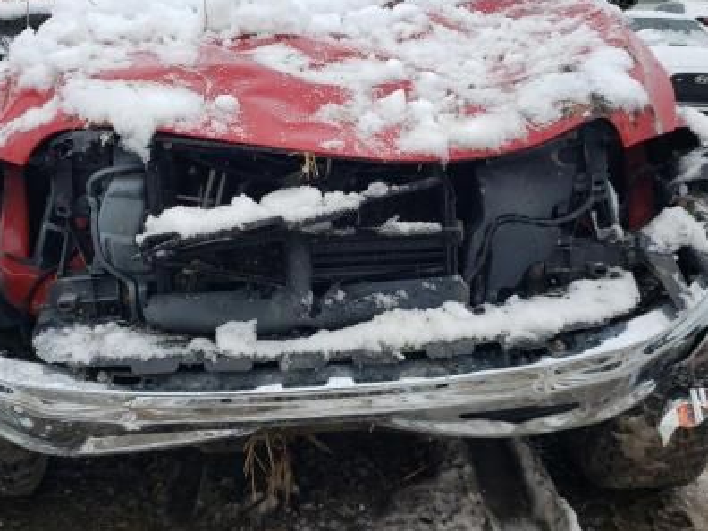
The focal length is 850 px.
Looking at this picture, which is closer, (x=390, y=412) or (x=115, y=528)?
(x=390, y=412)

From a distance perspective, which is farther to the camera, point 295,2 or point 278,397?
point 295,2

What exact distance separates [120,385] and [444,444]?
132 cm

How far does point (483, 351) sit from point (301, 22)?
116 cm

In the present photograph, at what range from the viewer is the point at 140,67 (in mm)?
2163

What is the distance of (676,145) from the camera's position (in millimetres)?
2724

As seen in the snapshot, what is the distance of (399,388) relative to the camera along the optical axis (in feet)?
6.27

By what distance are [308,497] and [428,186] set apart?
1019 millimetres

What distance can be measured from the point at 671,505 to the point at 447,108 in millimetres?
1413

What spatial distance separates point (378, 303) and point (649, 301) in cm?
77

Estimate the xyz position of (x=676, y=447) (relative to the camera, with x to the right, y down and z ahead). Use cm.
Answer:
(92, 52, 250)

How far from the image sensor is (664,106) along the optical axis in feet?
7.66

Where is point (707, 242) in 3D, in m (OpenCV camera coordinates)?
(0.98, -0.07, 2.42)

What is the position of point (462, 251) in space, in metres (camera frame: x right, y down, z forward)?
(0.30, -0.04, 2.35)

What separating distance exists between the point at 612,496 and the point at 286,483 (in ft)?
3.28

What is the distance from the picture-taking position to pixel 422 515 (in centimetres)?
250

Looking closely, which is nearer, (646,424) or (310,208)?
(310,208)

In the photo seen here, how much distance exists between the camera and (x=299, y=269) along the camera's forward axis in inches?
84.0

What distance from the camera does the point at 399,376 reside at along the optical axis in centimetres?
195

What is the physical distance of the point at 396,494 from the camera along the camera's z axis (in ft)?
8.55

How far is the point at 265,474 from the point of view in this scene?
262cm
